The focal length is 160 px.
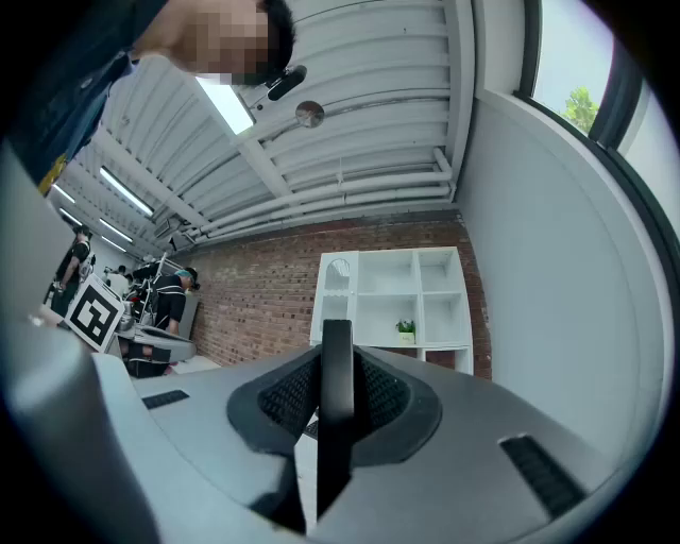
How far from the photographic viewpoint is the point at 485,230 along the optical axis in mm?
1000

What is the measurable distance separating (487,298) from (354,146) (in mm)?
1785

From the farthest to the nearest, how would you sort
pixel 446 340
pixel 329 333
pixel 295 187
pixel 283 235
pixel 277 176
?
pixel 283 235
pixel 295 187
pixel 277 176
pixel 446 340
pixel 329 333

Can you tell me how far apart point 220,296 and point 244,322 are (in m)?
0.682

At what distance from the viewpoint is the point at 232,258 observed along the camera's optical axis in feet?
7.098

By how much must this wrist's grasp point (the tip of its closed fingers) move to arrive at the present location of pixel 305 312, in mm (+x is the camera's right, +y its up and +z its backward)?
(-320, -366, -1365)

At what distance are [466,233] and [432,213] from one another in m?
0.402

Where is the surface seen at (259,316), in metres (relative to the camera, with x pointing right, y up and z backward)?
(-0.872, -0.516, -1.604)

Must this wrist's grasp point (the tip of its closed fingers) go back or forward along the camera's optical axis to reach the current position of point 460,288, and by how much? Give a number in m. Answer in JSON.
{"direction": "forward", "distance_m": 0.785}

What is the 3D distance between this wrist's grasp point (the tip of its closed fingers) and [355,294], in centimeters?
97.0

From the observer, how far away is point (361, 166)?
4.957 feet

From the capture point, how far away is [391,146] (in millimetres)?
1270

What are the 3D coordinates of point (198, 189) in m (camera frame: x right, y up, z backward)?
(-2.154, 1.203, -1.817)

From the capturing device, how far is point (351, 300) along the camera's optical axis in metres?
1.056

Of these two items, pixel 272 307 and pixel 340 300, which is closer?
pixel 340 300

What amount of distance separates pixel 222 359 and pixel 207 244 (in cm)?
227.1

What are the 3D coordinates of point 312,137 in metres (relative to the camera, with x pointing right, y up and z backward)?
(-0.256, 1.243, -1.262)

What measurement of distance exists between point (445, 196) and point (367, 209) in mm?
810

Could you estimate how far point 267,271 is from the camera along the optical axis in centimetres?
182.5

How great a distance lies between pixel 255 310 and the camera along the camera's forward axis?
1.647 meters

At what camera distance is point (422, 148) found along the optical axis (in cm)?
124.2

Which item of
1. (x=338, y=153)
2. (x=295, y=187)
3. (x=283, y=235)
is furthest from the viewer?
(x=283, y=235)

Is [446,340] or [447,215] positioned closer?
[446,340]

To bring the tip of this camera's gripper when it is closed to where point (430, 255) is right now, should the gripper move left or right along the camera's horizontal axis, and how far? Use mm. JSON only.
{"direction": "right", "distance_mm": 672}

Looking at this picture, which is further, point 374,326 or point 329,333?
point 374,326

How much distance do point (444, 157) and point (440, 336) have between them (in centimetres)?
154.1

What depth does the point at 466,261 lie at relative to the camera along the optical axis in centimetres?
119.7
